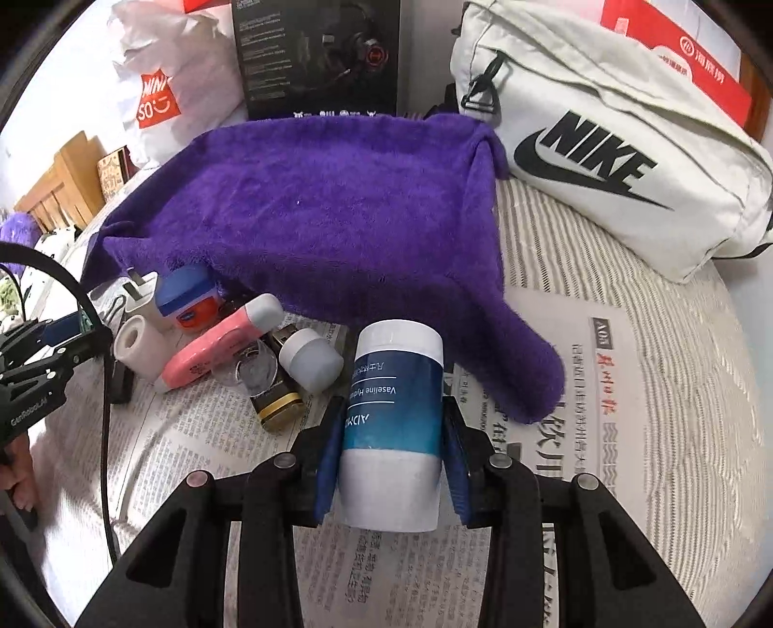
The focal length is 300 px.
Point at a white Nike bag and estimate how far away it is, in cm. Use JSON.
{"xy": [594, 121], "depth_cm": 14.5}
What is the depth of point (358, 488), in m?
0.083
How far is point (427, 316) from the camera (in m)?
0.128
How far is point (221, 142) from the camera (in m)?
0.260
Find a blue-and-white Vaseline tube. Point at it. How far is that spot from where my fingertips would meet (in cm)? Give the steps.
Where the fingertips would meet: at (395, 410), depth: about 12.9 cm
Blue-and-white Vaseline tube: at (390, 456), depth: about 8.4 cm
Ahead = object depth - fingertip depth = 8.4 - 12.9 = -4.5 cm
Right of the fingertips: about -0.2 cm
Down from the fingertips: about 0.2 cm
Straight-line distance = sqrt(ahead^2 + right^2 + down^2) = sqrt((-4.5)^2 + (-0.2)^2 + 0.2^2) = 4.5 cm
